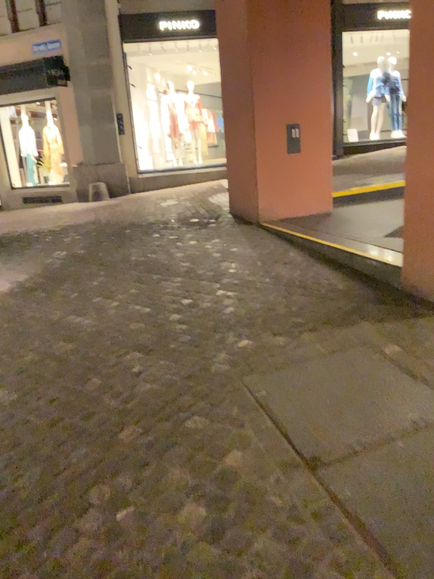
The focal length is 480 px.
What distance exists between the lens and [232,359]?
2654mm

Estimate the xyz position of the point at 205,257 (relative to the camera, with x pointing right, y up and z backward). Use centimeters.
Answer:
(-10, 23, -447)

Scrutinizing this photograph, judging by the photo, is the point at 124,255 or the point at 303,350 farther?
the point at 124,255

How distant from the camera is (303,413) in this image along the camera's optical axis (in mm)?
2111

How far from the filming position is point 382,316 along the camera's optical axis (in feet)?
9.49

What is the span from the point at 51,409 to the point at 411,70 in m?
2.73

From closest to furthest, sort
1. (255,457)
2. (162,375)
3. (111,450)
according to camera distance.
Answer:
(255,457)
(111,450)
(162,375)

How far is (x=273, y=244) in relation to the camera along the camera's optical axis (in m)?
4.64

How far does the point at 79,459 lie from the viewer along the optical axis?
2047 mm

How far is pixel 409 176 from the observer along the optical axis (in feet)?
9.61

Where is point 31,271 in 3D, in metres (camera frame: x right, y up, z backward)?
(-1.87, 0.12, -4.88)

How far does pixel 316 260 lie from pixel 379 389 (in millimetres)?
1939

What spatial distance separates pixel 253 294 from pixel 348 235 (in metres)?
1.38

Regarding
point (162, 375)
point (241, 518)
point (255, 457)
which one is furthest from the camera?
point (162, 375)

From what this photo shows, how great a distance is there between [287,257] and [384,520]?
281 cm

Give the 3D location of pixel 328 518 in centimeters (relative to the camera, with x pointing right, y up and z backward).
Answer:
(36, -77, -157)

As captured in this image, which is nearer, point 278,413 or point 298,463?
point 298,463

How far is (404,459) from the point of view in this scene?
1773mm

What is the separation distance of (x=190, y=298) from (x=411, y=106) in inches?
75.7

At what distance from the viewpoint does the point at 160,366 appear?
2.70 meters

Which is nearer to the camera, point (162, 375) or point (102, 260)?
point (162, 375)

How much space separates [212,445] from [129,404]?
1.85 ft

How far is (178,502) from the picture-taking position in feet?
5.69
